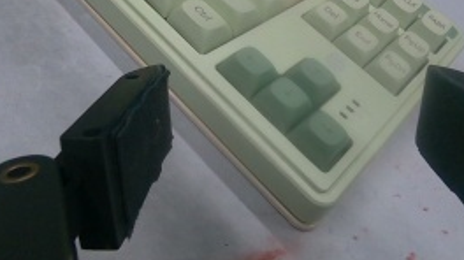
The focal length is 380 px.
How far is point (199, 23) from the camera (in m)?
0.152
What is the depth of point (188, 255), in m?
0.123
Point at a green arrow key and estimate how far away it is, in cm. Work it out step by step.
Pixel: (289, 101)
Edges: (269, 87), (299, 120)
Size in the image = sqrt((299 - 269)**2 + (120 - 87)**2) = 45 px
Physical size ~ 1.7 cm
Distance = focal length * physical size / size in the image = 380 * 1.7 / 45 = 14.4 cm
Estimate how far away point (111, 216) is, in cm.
6.9
